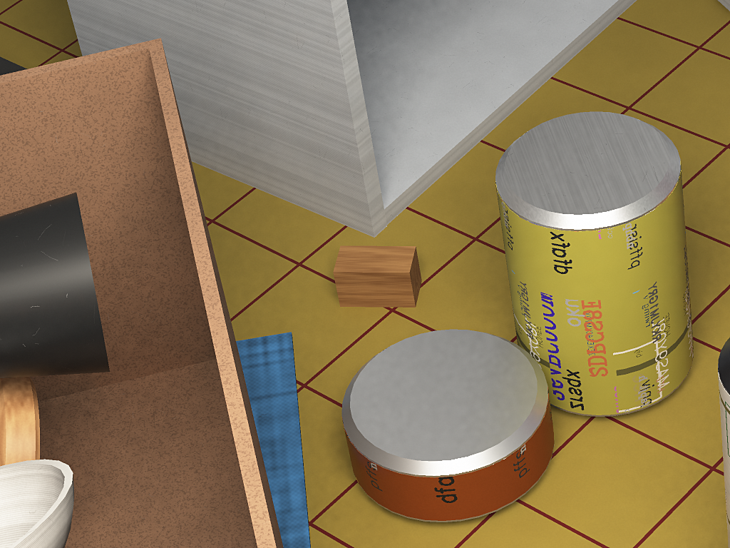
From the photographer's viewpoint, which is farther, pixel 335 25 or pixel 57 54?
pixel 57 54

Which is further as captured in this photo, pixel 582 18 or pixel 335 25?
pixel 582 18

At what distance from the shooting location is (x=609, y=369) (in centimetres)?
92.1

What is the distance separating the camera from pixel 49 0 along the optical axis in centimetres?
125.3

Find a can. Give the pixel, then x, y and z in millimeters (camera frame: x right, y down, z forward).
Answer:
(448,425), at (34, 61, 903)

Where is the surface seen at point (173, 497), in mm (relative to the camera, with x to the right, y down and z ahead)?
(-80, 93, 937)

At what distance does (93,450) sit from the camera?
966 mm

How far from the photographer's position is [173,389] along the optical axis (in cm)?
98.7

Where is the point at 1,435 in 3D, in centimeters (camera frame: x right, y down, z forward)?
(-13.5, 6.0, 83.6)

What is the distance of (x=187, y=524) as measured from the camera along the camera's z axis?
0.924 m

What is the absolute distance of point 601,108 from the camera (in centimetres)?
110.5

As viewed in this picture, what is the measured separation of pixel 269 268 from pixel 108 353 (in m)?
0.100

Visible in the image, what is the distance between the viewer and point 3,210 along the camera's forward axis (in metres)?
0.926

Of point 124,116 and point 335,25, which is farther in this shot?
point 335,25

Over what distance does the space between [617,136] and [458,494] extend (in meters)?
0.157

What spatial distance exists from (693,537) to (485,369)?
0.359 ft

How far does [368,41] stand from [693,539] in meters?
0.377

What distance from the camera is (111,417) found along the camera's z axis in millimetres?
980
